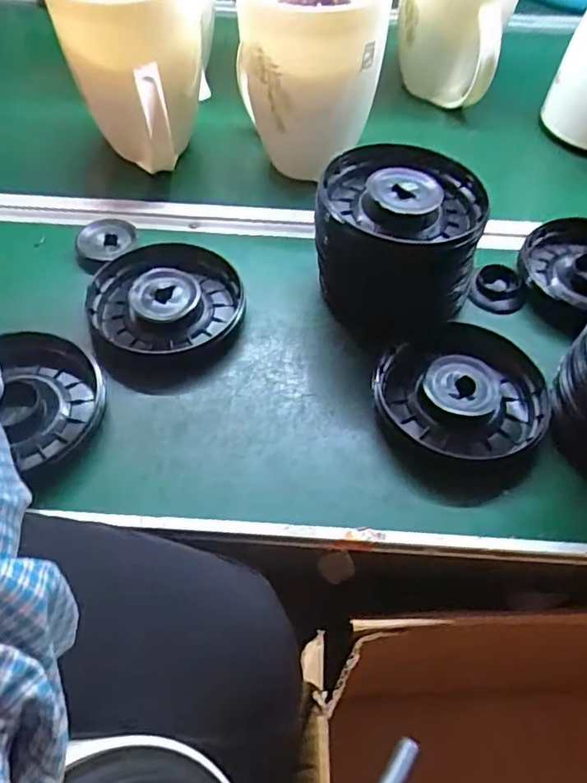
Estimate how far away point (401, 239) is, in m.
0.465
